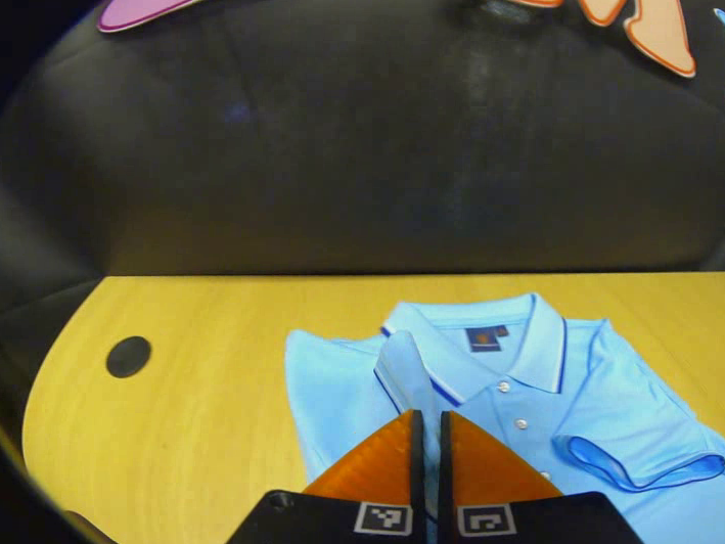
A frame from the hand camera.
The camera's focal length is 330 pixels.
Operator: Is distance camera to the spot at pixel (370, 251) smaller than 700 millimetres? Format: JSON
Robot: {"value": true}
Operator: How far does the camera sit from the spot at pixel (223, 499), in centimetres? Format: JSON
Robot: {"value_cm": 12.5}
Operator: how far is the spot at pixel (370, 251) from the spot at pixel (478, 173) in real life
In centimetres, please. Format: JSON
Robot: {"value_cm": 12.3}
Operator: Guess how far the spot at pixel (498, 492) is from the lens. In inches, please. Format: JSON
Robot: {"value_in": 2.6}
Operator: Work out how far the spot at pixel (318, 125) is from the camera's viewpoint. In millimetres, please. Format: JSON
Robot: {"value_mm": 233}
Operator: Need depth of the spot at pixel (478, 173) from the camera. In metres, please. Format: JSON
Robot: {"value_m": 0.250}
